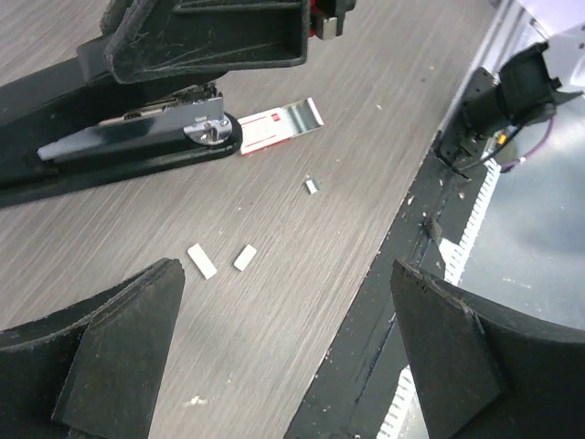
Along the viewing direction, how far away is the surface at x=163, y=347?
125mm
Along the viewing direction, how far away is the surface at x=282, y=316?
393mm
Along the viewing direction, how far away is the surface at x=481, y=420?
81mm
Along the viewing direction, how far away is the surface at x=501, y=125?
506mm
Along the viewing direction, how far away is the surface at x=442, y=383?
99mm
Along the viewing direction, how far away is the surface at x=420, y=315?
116mm
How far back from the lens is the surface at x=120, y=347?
94mm
